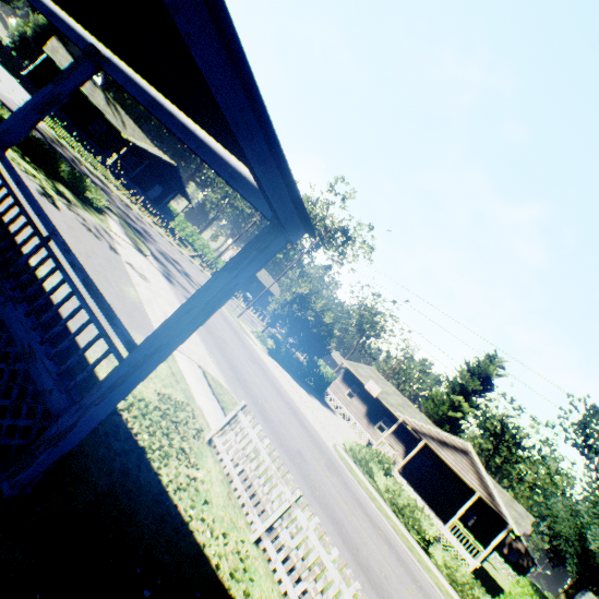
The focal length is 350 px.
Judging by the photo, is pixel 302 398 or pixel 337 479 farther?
pixel 302 398

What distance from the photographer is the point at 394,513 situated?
64.4 ft

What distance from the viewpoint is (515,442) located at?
5498 centimetres

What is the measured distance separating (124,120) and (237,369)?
4595 cm

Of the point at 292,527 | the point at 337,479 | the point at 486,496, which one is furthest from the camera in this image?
the point at 486,496

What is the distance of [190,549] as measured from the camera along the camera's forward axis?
17.3 feet

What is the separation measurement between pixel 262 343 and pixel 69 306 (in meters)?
22.6

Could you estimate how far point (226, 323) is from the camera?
81.2 ft

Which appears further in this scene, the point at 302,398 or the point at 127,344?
the point at 302,398

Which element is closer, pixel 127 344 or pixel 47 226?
pixel 127 344

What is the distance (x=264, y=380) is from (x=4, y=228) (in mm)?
15919

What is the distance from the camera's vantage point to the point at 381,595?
9.54 meters

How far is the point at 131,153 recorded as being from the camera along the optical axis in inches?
1863

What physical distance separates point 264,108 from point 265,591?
23.4ft

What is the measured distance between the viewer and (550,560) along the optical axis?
65708 mm

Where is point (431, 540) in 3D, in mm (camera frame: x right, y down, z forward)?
(6936, 12656, 17961)

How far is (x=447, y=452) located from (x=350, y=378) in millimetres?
14157

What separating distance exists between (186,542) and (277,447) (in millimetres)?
7330

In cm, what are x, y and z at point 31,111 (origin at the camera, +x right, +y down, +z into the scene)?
(-438, -306, 585)

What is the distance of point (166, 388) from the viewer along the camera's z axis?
29.3ft

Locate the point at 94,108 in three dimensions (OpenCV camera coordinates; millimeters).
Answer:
(-24635, -22927, 42926)

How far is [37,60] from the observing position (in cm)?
4175

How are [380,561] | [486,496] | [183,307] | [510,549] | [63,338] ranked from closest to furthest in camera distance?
[183,307], [63,338], [380,561], [486,496], [510,549]
